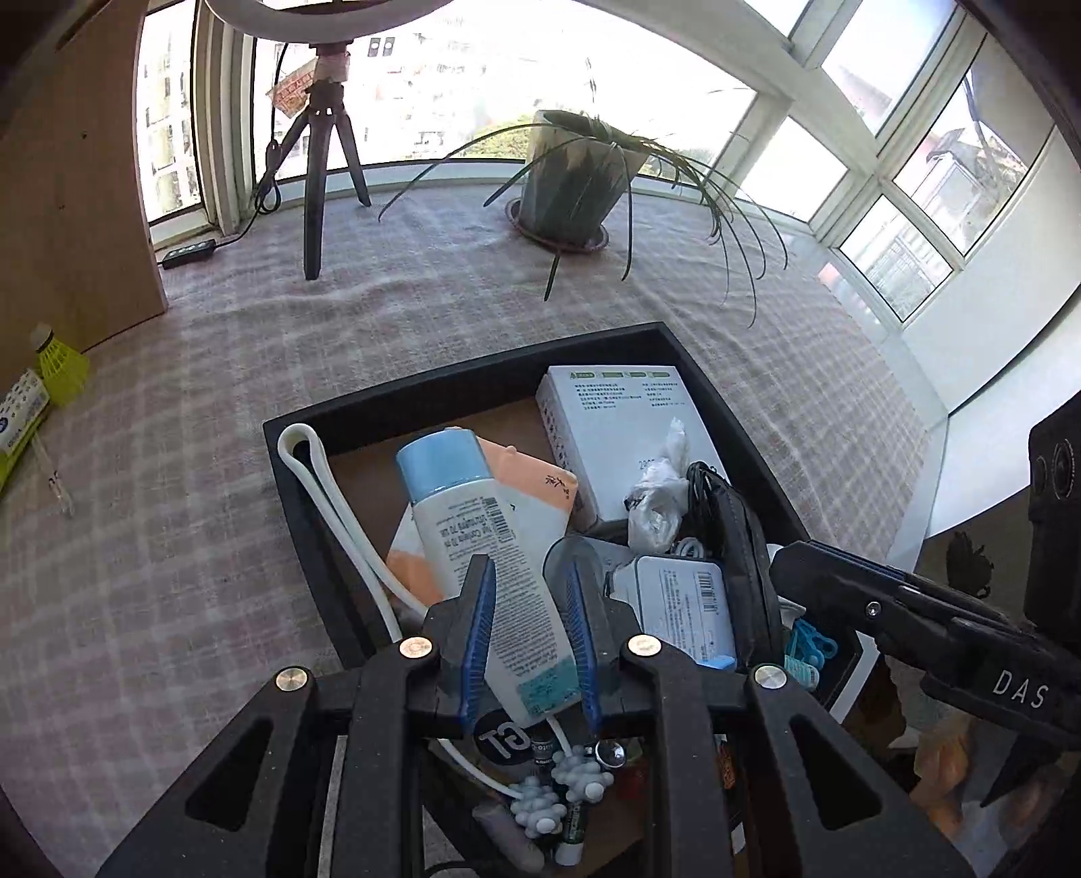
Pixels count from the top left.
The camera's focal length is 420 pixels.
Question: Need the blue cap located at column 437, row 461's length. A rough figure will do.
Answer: 4 cm

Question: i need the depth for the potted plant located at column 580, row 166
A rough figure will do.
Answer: 32 cm

